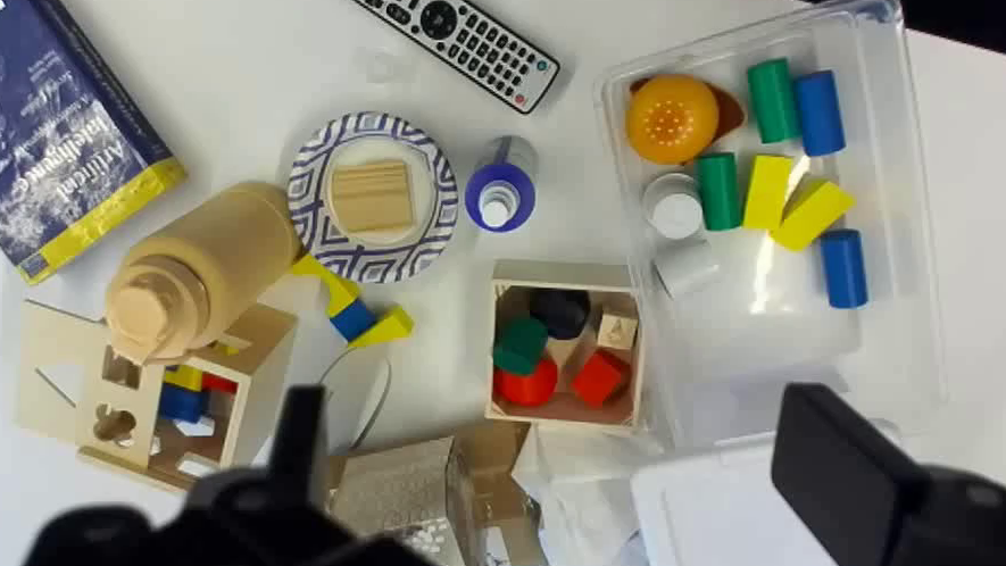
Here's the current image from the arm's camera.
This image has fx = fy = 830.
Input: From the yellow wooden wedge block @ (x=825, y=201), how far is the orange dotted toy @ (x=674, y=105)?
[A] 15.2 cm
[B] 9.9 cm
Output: [A] 15.2 cm
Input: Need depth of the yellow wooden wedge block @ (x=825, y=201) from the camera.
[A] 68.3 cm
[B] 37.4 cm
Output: [A] 68.3 cm
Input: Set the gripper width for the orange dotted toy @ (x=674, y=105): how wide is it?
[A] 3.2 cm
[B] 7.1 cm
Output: [B] 7.1 cm
